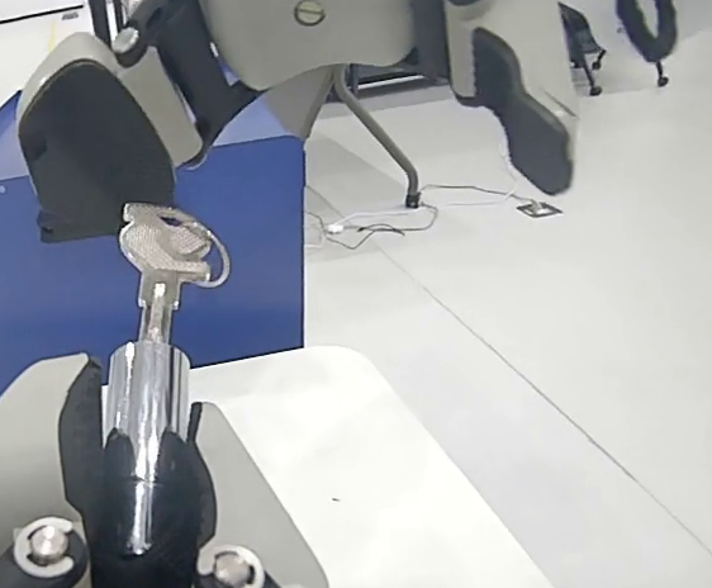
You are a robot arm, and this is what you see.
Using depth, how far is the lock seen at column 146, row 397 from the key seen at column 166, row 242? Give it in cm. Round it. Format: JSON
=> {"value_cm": 5}
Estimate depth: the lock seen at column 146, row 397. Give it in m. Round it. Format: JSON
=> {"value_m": 0.12}
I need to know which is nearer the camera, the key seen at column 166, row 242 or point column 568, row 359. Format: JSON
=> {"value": "key seen at column 166, row 242"}
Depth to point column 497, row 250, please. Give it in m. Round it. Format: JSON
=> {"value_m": 2.43}
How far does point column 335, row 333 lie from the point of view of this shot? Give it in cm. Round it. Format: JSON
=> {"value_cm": 193}
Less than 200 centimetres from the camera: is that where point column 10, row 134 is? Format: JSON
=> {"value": true}
